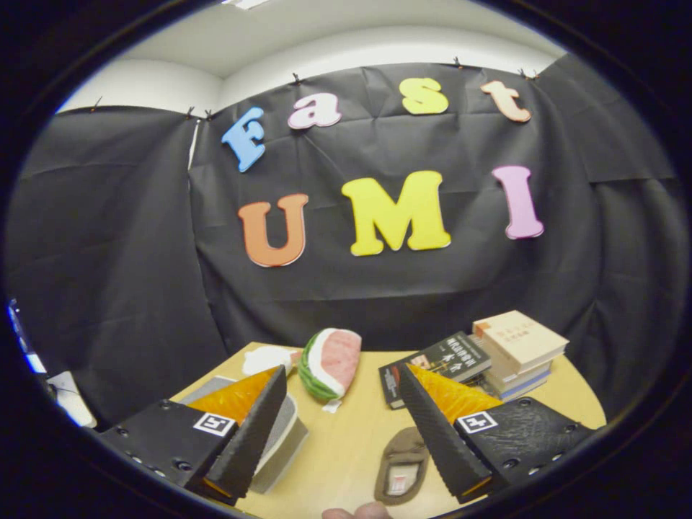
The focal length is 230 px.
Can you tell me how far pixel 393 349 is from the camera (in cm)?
81.0

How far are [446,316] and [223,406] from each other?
810mm

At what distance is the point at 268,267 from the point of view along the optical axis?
907mm

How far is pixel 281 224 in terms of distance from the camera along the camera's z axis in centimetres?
88.4

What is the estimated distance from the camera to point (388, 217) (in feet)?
2.556

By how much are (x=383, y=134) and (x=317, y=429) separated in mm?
1059

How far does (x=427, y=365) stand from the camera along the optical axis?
1.640ft

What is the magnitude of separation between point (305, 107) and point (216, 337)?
1319 millimetres

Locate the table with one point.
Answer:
(350,447)

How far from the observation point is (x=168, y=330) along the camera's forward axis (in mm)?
759

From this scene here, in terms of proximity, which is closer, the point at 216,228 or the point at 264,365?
the point at 264,365

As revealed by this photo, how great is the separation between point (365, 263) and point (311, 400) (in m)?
0.541

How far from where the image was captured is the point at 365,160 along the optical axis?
30.32 inches

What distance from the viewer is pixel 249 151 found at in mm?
890

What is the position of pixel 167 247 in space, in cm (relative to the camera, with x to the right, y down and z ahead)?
(-81.4, -6.7, 82.5)

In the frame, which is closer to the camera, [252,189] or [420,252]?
[420,252]

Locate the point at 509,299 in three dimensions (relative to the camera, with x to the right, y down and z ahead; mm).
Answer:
(605, 167, 694)

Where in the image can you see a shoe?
(401, 465)

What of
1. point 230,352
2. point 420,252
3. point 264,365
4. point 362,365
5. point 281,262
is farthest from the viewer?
point 230,352
